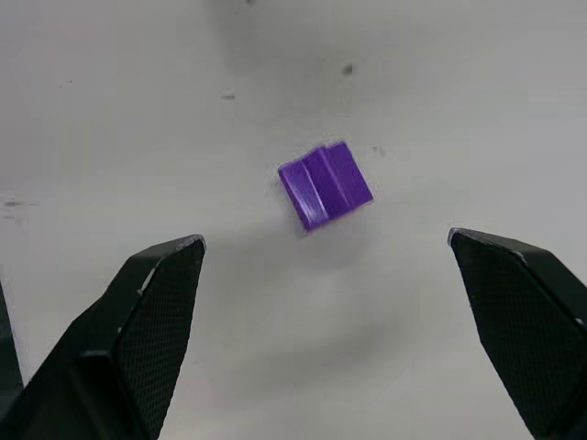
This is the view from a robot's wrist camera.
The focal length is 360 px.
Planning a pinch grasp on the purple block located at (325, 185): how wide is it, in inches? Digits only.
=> 1.2
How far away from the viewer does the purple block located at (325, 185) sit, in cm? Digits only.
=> 14.5
